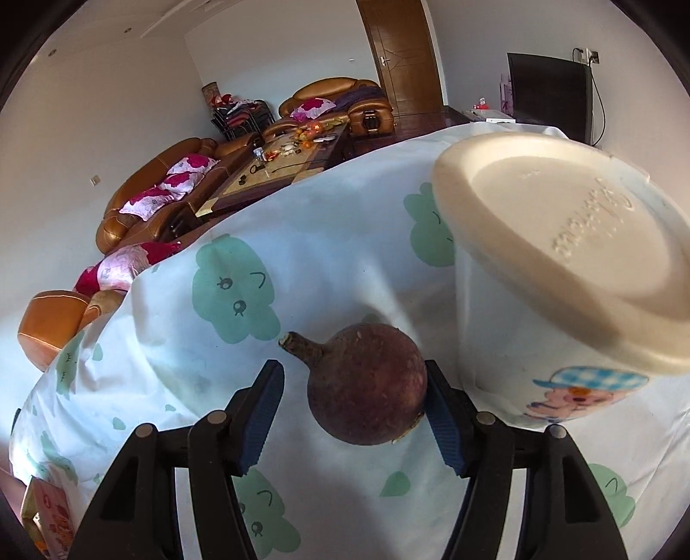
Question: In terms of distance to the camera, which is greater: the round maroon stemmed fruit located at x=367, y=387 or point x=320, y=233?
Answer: Point x=320, y=233 is the more distant one.

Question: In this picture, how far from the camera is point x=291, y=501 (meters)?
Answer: Approximately 0.097 meters.

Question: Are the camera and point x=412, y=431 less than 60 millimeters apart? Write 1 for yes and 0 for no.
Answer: 0

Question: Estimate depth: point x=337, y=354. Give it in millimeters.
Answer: That's 97 millimeters.

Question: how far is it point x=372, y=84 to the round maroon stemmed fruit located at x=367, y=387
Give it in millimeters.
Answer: Roughly 3685 millimeters.

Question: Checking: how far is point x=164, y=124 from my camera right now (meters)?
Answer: I'd estimate 2.147 meters.

